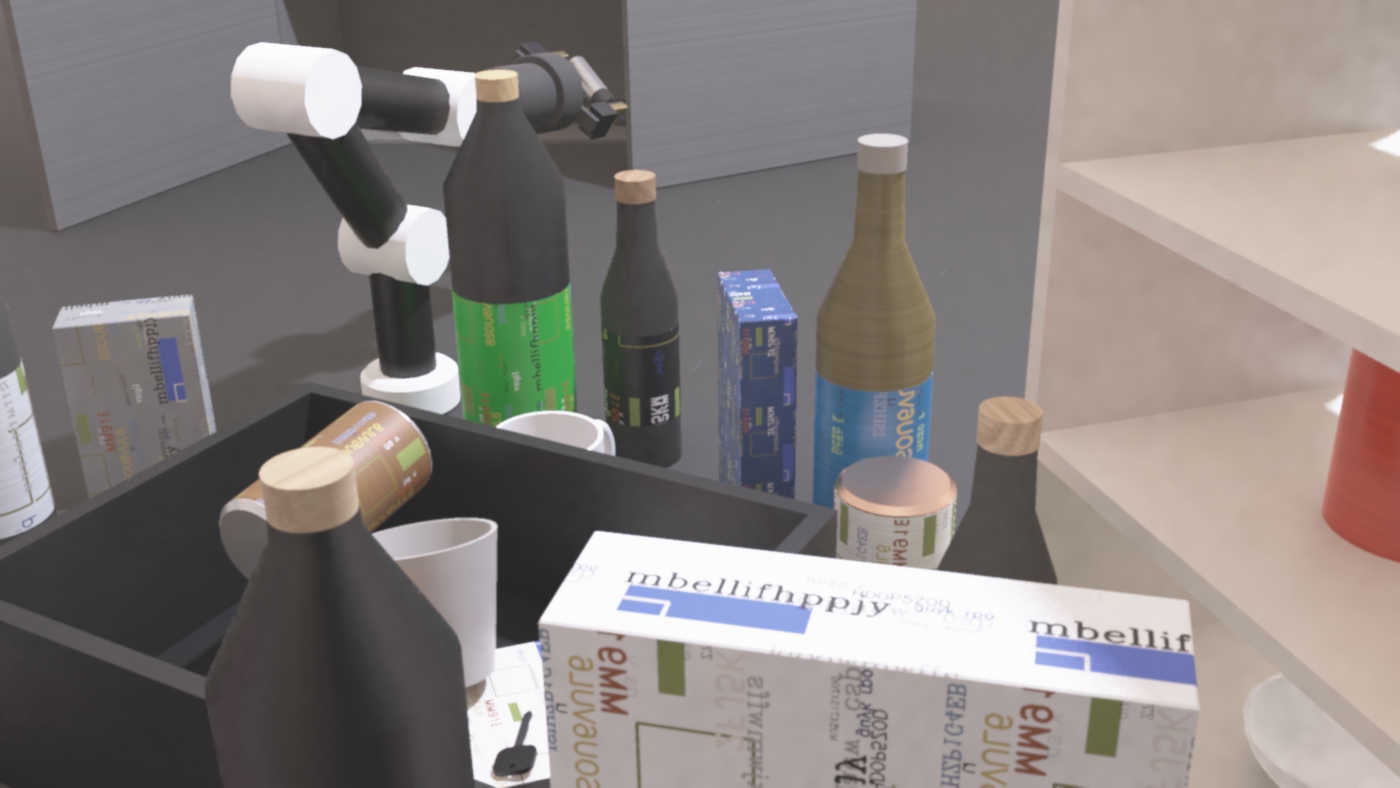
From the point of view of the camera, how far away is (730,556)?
463 mm

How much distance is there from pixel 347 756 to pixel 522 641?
17.74 inches

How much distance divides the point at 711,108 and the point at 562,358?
0.826 metres

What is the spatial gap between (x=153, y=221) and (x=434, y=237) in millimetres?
716

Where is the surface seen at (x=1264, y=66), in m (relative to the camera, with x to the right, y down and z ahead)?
(0.296, -0.172, 0.755)

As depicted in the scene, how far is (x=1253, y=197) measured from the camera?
68.5 centimetres

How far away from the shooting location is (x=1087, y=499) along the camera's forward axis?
0.761 m

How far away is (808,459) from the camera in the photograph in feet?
3.767

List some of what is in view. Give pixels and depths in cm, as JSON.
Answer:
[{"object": "box", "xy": [132, 384], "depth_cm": 98.7}, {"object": "bottle", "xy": [873, 333], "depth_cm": 89.0}]

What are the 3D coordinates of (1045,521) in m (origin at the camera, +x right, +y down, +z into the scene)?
(0.200, 0.074, 0.835)

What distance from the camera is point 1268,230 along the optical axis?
25.19 inches

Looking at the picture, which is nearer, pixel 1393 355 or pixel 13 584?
pixel 1393 355

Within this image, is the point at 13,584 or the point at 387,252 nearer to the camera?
the point at 13,584

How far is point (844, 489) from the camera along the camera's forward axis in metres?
0.874

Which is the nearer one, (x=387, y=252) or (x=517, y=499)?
(x=517, y=499)

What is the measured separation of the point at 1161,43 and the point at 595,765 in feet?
1.598

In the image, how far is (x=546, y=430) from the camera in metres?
1.023

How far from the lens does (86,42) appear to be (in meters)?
1.696
